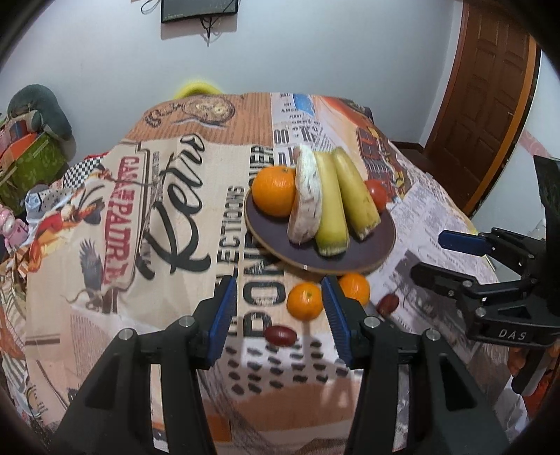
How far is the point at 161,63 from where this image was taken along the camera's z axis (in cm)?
77.9

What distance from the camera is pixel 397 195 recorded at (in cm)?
32.5

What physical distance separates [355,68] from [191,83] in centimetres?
106.8

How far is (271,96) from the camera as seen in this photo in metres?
0.53

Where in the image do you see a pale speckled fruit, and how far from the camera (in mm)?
[306, 199], 193 mm

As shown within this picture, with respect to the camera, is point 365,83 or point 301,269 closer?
point 301,269

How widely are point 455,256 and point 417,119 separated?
2.02 m

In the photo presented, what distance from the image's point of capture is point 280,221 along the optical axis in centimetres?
25.8

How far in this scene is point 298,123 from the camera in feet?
1.46

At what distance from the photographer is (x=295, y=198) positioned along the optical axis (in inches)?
8.56

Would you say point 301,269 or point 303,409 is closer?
point 303,409

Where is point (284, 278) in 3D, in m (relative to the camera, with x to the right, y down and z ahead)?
(0.004, 0.054, 0.214)

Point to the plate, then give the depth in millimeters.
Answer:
(280, 241), 230 millimeters

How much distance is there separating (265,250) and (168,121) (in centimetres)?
35.9

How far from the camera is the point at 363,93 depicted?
1.29m

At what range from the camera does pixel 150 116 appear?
14.89 inches

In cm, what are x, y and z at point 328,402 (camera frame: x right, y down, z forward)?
(3.9, 14.4, 12.8)

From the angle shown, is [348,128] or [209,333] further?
[348,128]

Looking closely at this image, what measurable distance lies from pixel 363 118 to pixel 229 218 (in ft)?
1.57
